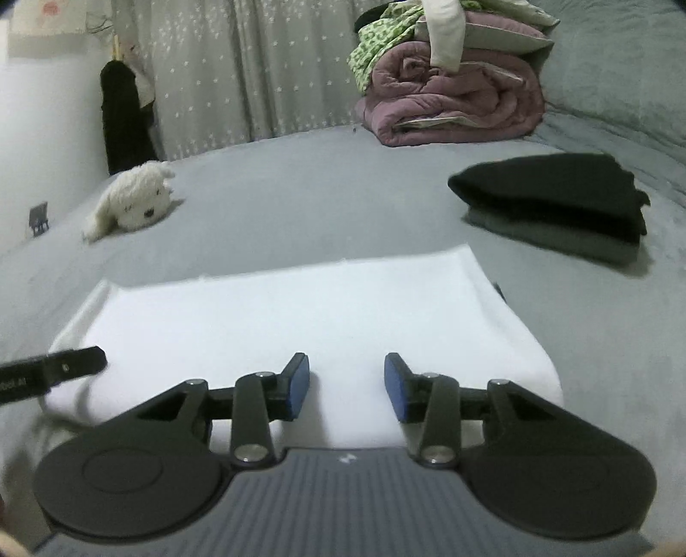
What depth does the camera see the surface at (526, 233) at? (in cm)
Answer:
~27.6cm
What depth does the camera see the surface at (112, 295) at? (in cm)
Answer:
~26.7cm
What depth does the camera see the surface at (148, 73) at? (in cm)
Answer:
~171.6cm
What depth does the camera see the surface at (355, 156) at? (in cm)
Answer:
~69.6cm
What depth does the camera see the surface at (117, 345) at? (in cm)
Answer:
~19.3cm
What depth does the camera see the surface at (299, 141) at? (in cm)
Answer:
~103.5cm
